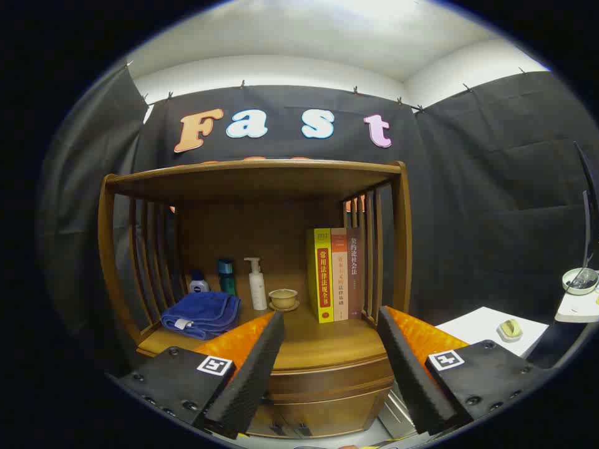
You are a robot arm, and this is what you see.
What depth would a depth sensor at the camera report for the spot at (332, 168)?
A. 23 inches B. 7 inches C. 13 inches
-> C
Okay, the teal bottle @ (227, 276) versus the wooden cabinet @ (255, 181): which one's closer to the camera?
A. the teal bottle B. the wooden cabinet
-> B
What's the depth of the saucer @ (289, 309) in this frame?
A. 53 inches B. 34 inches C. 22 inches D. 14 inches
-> C
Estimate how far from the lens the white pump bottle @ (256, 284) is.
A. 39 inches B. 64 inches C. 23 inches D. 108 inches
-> C
